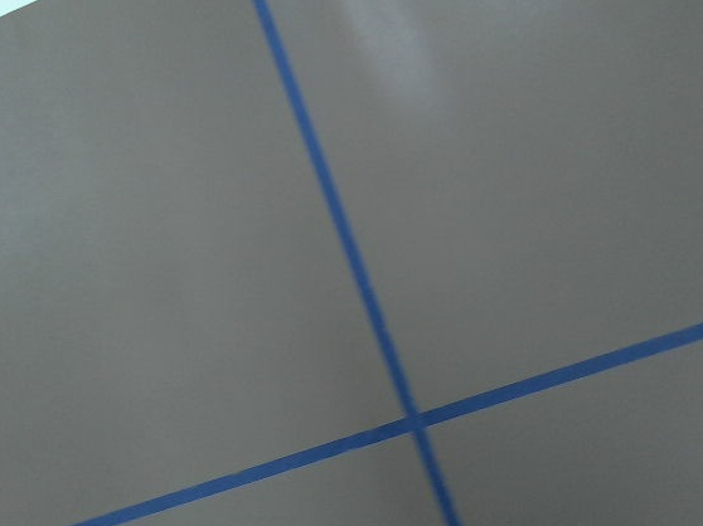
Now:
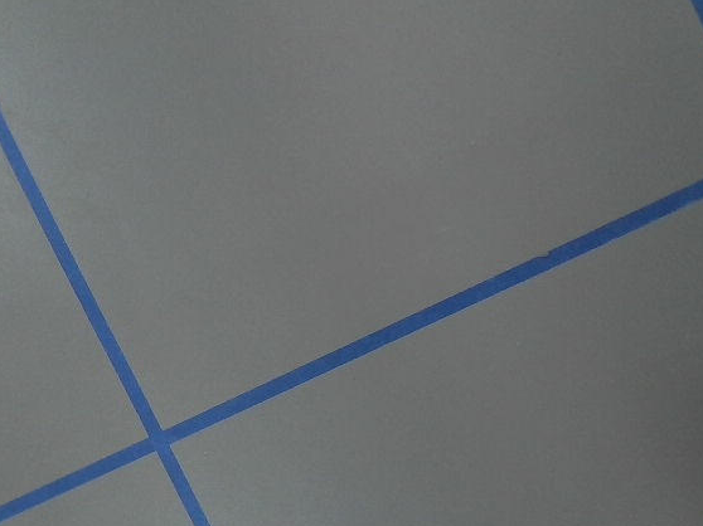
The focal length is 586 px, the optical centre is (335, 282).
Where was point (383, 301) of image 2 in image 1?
[108, 490]
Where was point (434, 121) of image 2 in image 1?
[163, 352]
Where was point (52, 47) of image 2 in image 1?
out of view
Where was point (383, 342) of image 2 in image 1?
[103, 525]
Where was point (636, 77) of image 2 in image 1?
[316, 343]
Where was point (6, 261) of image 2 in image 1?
out of view
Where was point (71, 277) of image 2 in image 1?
out of view
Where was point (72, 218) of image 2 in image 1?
out of view
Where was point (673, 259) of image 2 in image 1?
[331, 494]
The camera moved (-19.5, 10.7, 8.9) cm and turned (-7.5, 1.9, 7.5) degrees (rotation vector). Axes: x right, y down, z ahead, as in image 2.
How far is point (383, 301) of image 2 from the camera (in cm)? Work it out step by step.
Same point in image 1: (108, 490)
Lens distortion: small
Without the rotation = (108, 490) rotated by (7.5, -1.9, -7.5) degrees = (119, 437)
Shift in x = 119 - 383 = -264 px
Pixels from centre = 119 - 335 = -216 px
Depth = (focal length × move right - pixels from centre × move ahead) / shift = (586 × (-19.5) - (-216) × 8.9) / (-264) = (-11427 - (-1922.4)) / (-264) = -9504.6 / (-264) = 36.0 cm
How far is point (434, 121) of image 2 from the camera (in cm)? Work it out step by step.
Same point in image 1: (163, 352)
Lens distortion: small
Without the rotation = (163, 352) rotated by (7.5, -1.9, -7.5) degrees = (149, 299)
Shift in x = 149 - 434 = -285 px
Pixels from centre = 149 - 335 = -186 px
Depth = (focal length × move right - pixels from centre × move ahead) / shift = (586 × (-19.5) - (-186) × 8.9) / (-285) = (-11427 - (-1655.4)) / (-285) = -9771.6 / (-285) = 34.3 cm
